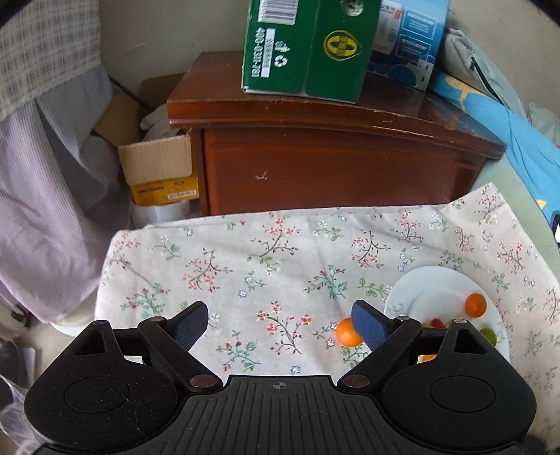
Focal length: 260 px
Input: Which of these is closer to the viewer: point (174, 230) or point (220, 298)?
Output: Point (220, 298)
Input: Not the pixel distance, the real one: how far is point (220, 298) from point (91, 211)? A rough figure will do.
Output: 29 cm
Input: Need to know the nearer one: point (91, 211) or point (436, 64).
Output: Point (91, 211)
